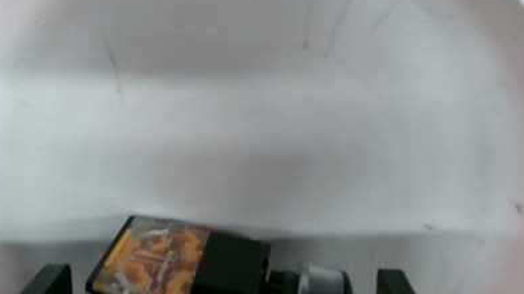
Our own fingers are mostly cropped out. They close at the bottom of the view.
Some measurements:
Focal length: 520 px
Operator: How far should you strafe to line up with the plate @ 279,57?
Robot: Probably 0.6 inches right.
